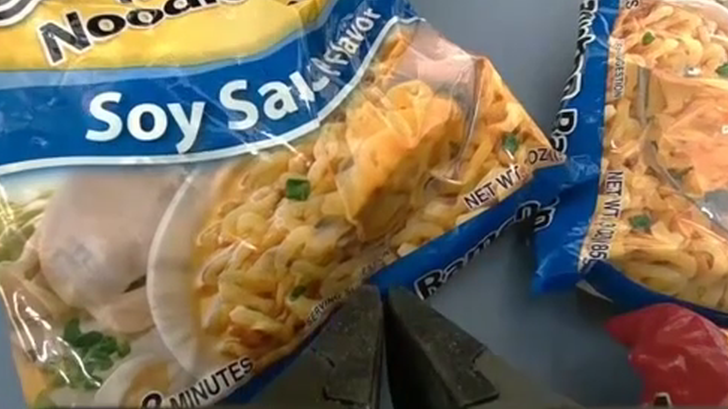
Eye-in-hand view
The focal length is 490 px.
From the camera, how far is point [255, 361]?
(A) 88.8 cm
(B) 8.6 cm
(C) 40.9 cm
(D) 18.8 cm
B
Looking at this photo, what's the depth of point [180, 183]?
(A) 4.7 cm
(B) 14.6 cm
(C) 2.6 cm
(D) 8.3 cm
D
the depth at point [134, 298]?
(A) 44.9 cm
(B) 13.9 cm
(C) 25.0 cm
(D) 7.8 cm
D
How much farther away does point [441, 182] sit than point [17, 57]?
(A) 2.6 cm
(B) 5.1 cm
A
